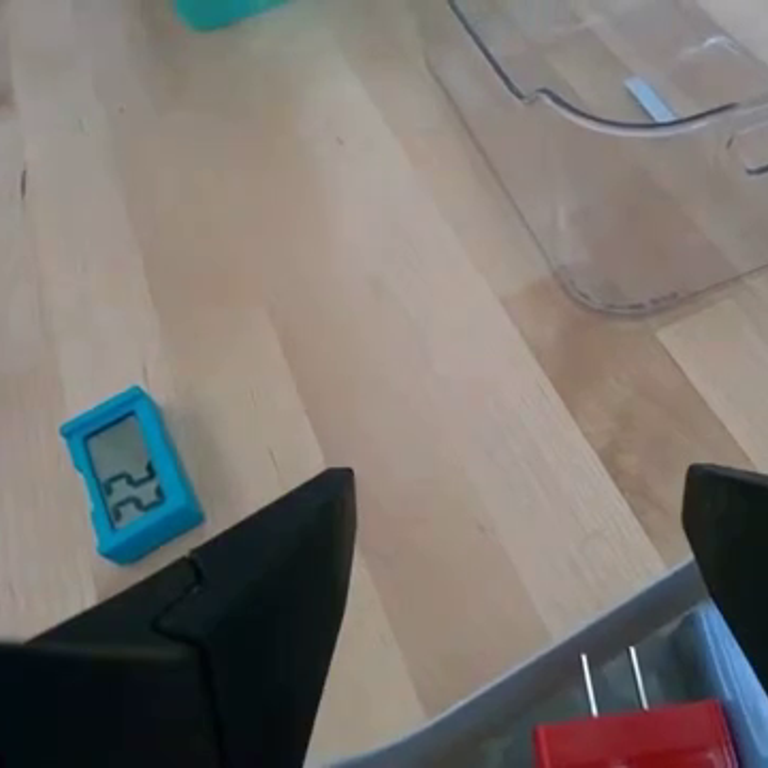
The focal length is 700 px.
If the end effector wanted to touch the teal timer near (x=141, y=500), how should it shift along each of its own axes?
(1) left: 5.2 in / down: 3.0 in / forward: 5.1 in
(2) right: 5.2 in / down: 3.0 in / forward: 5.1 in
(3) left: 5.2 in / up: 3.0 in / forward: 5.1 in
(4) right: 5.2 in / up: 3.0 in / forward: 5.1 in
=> 1
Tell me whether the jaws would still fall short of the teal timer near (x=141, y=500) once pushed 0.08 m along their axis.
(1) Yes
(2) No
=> 1
